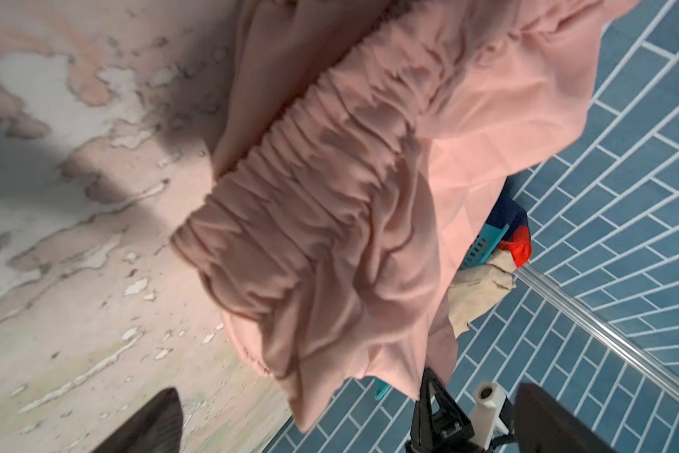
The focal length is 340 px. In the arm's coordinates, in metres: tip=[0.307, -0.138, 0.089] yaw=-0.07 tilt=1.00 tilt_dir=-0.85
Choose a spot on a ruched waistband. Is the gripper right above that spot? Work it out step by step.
Ruched waistband: pixel (304, 197)
Where the gripper would land: (177, 216)
Offset right in the image ≈ 0.024 m
Offset up in the image ≈ 0.034 m
Image right, in the arm's axes = (cos(yaw), sin(yaw)) = (cos(-0.07), sin(-0.07)) = (0.998, -0.070)
Image up, in the arm's axes = (-sin(yaw), cos(yaw)) = (0.070, 0.998)
Move = offset right * image right + offset up * image up = 0.024 * (0.998, -0.070) + 0.034 * (0.070, 0.998) = (0.026, 0.032) m
New position = tip + move = (0.307, -0.138) + (0.026, 0.032) = (0.333, -0.106) m
Distance to move = sqrt(0.026^2 + 0.032^2) = 0.041 m
Lined up (within 0.02 m)? 0.041 >= 0.02, so no
